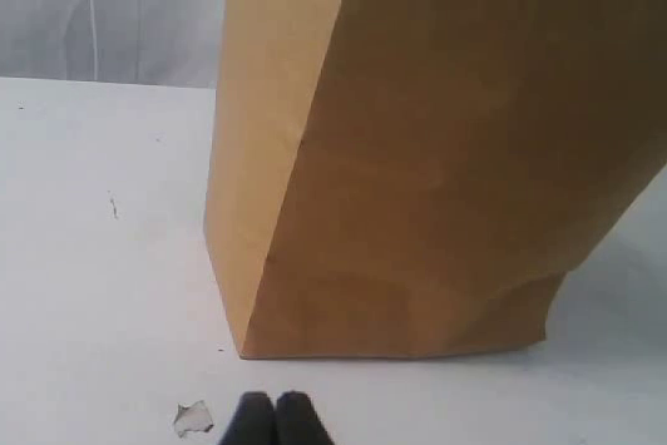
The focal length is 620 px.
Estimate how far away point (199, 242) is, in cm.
44.6
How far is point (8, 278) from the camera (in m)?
0.374
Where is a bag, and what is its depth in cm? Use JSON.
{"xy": [431, 188], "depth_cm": 27.7}
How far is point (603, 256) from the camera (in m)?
0.550
